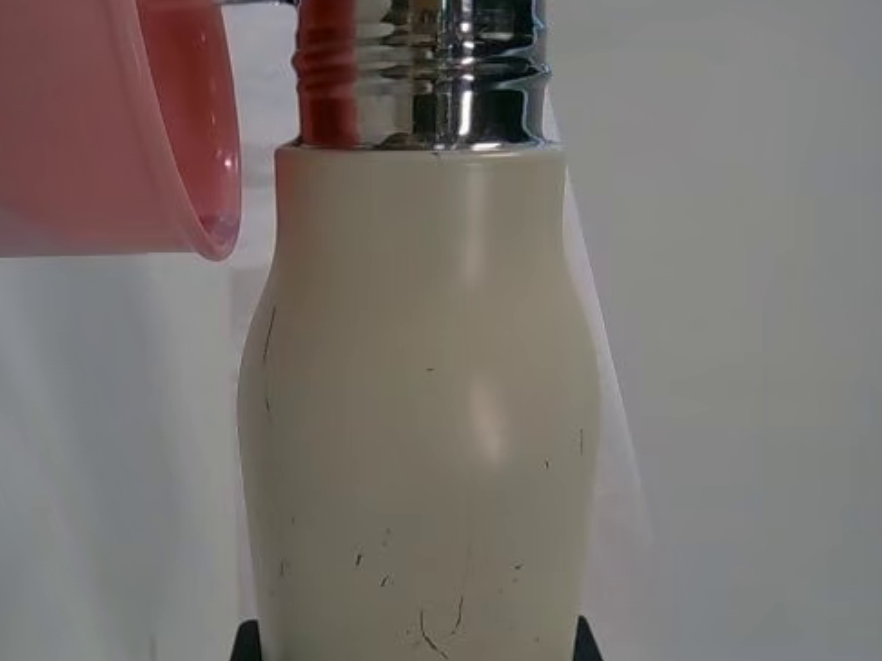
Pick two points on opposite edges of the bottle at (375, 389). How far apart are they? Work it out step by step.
Actual span ≈ 6.3 cm
Endpoints: (240, 389), (597, 389)
Apparent span = 597 - 240 = 357 px
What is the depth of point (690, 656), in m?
0.62
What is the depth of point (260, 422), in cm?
12.5
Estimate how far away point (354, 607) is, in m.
0.13
